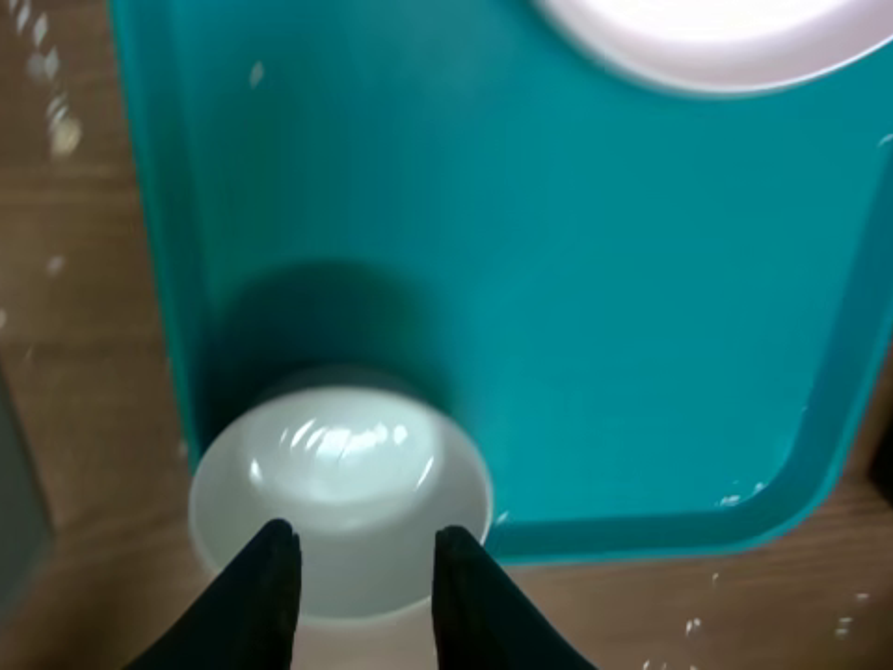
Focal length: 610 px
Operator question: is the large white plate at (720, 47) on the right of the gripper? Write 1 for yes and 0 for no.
1
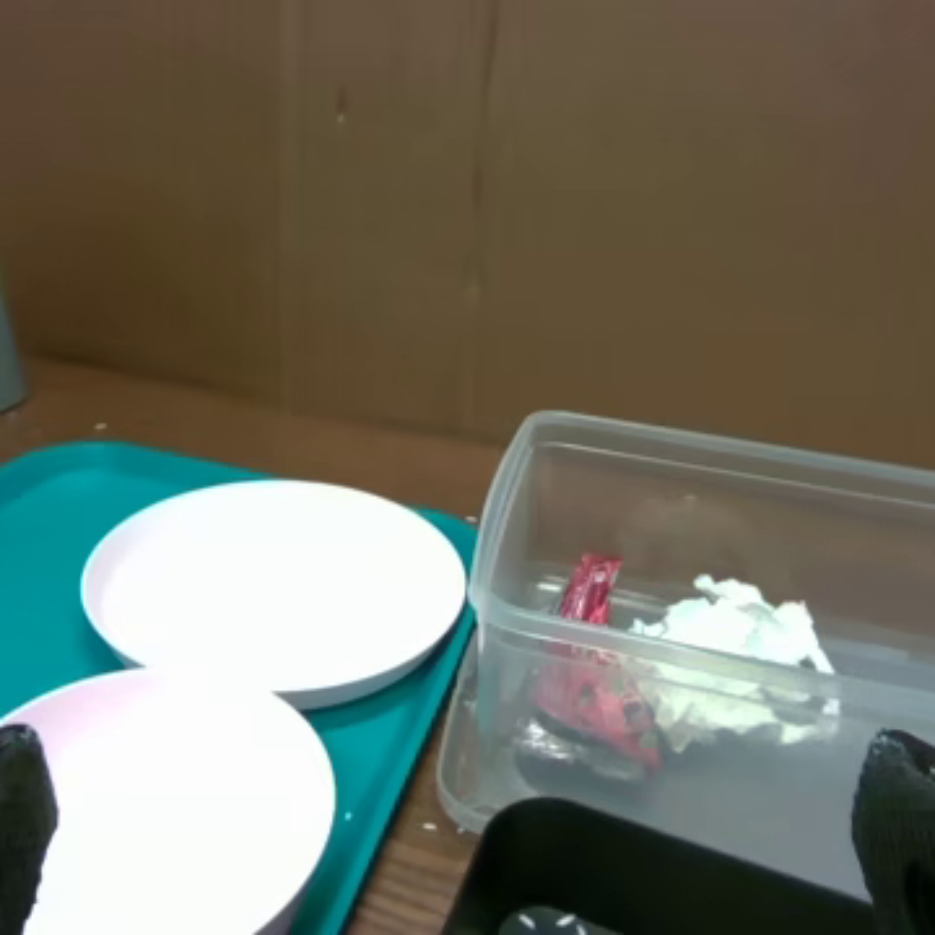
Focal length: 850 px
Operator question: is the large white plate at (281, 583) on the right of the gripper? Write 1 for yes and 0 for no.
0
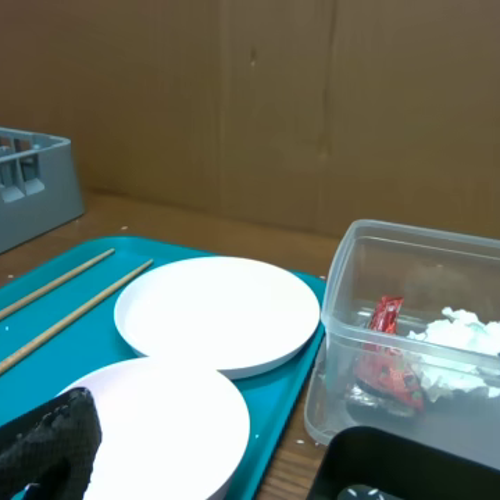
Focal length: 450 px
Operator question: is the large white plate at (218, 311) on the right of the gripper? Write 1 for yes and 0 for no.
0
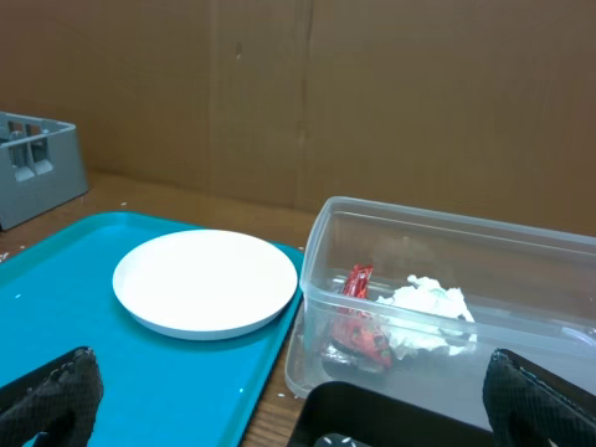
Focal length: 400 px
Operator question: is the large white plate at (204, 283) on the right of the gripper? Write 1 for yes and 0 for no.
0
